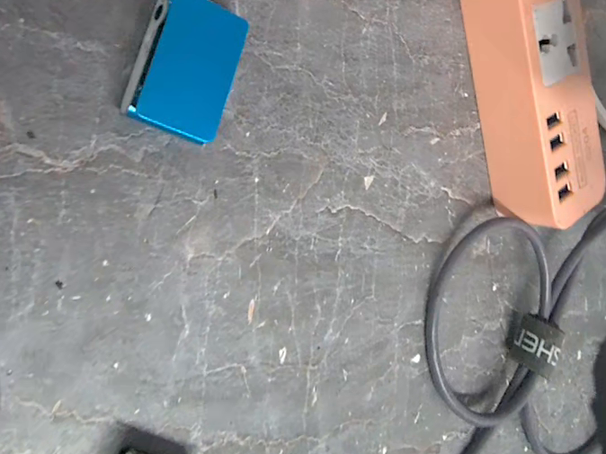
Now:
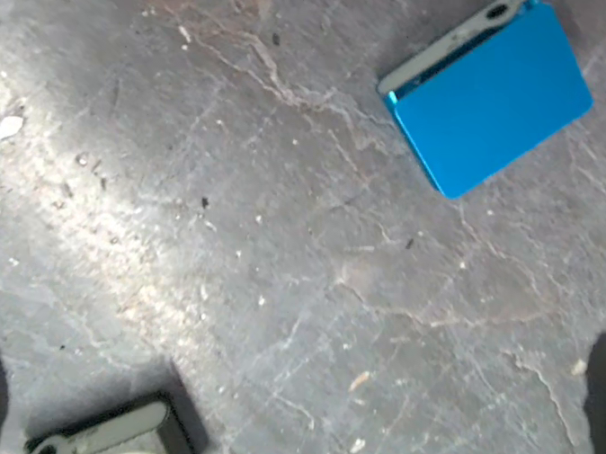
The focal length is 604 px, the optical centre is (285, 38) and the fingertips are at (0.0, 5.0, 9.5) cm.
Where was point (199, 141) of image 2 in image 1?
[24, 246]
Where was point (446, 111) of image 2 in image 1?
[171, 92]
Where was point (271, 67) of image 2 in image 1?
[40, 155]
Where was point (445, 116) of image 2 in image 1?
[173, 94]
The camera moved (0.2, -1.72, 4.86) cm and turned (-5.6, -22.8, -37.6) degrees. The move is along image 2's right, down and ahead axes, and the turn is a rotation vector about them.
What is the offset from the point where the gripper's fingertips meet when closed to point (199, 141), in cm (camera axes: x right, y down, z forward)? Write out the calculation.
Same point in image 1: (24, 246)
Lens distortion: small
Without the rotation = (24, 246) rotated by (5.6, 22.8, 37.6) degrees = (222, 61)
Disparity in y = 61 - 141 = -80 px
Pixels from centre = 61 - 38 = 23 px
Depth = (focal length * move down - pixels from centre * move ahead) / disparity = (604 * (-1.72) - 23 * 4.86) / (-80) = (-1038.88 - 111.78) / (-80) = -1150.66 / (-80) = 14.4 cm
Right of the camera: about -2.1 cm
Down from the camera: about 2.3 cm
Offset = (right, down, depth) - fingertips = (-2.1, 2.3, 14.4) - (0.0, 5.0, 9.5) = (-2.1, -2.7, 4.9) cm
Is that point where the fingertips would close? no
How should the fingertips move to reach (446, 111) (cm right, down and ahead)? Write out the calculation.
Same point in image 1: (171, 92)
Lens distortion: small
Without the rotation = (171, 92) rotated by (5.6, 22.8, 37.6) degrees = (407, 33)
Disparity in y = 33 - 111 = -78 px
Pixels from centre = 33 - 38 = -5 px
Depth = (focal length * move down - pixels from centre * move ahead) / disparity = (604 * (-1.72) - (-5) * 4.86) / (-78) = (-1038.88 - (-24.3)) / (-78) = -1014.58 / (-78) = 13.0 cm
Right of the camera = (x - centre x) * depth / focal length = (446 - 285) * 13.0 / 604 = 3.5 cm
Down from the camera = (y - centre y) * depth / focal length = (111 - 38) * 13.0 / 604 = 1.6 cm
Offset = (right, down, depth) - fingertips = (3.5, 1.6, 13.0) - (0.0, 5.0, 9.5) = (3.5, -3.4, 3.5) cm
Is that point where the fingertips would close? no
